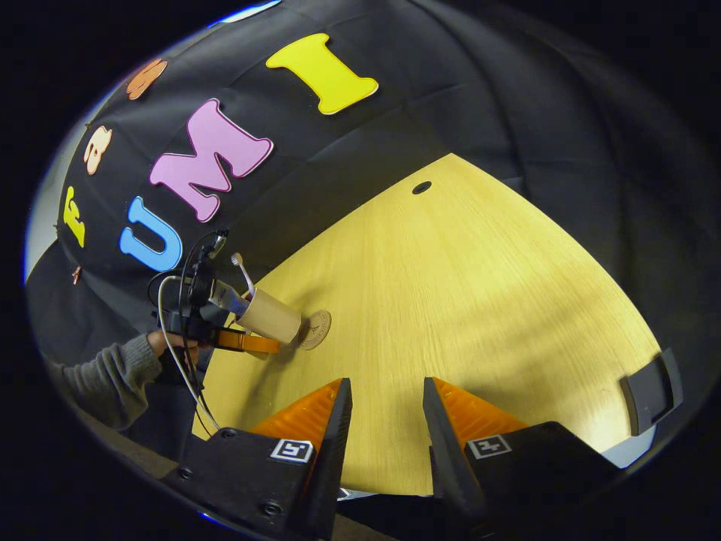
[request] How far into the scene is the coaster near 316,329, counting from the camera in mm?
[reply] 426 millimeters
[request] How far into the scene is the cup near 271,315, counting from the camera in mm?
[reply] 388 millimeters
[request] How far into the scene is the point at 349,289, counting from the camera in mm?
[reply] 445 millimeters
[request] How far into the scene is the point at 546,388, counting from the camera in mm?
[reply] 127 millimeters
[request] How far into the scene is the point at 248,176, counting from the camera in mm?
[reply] 597 millimeters
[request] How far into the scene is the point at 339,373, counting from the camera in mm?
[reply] 311 millimeters
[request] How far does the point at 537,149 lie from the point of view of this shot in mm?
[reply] 382 millimeters
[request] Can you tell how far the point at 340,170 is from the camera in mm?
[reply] 624 millimeters
